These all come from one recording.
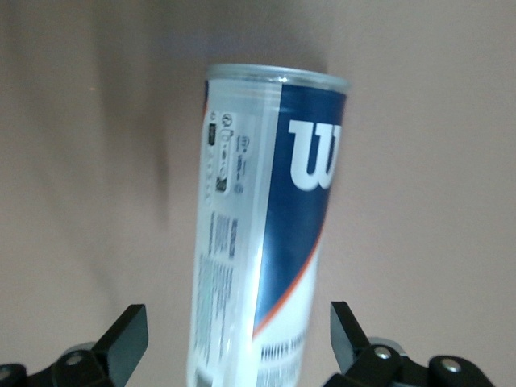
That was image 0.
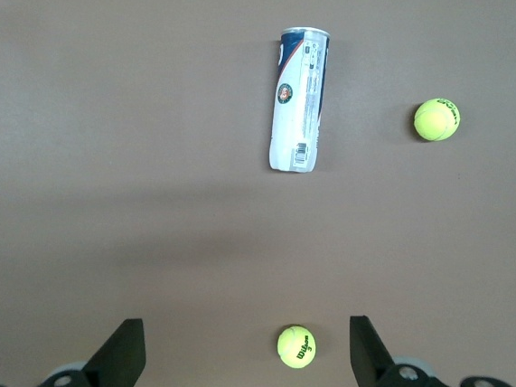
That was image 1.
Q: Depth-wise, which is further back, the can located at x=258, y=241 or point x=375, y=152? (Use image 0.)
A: point x=375, y=152
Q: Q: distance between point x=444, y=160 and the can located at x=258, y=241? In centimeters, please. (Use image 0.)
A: approximately 13.8 centimetres
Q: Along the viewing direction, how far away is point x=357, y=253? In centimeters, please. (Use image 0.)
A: approximately 21.7 centimetres
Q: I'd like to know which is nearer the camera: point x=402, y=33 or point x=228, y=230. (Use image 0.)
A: point x=228, y=230
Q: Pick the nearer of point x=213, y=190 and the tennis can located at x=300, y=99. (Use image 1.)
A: the tennis can located at x=300, y=99
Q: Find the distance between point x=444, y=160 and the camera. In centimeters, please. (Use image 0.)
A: approximately 20.1 centimetres
